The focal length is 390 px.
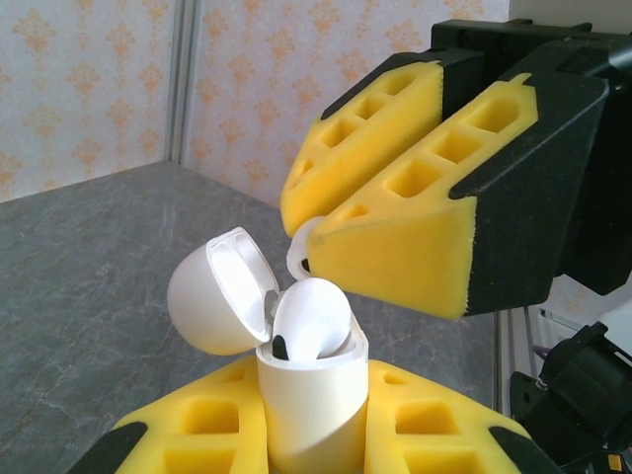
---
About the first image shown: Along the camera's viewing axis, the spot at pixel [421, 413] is 0.07 m out.
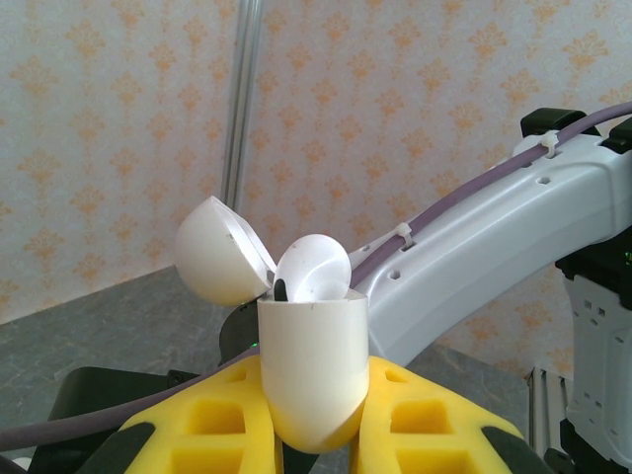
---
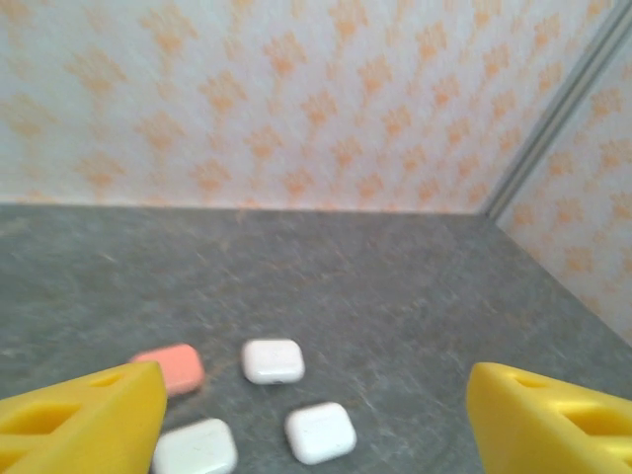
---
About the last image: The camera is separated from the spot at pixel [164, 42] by 0.44 m.
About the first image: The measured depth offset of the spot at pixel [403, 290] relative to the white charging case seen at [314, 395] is 0.03 m.
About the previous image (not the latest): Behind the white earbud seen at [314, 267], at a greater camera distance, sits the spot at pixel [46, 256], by 0.55 m.
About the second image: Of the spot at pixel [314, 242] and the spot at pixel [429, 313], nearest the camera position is the spot at pixel [314, 242].
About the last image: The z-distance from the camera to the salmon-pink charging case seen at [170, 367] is 0.34 m.
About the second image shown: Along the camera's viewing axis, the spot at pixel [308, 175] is 0.85 m out.
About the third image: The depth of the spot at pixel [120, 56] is 0.43 m.
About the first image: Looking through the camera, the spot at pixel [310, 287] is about 0.07 m away.
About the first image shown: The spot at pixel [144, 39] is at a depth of 0.69 m.
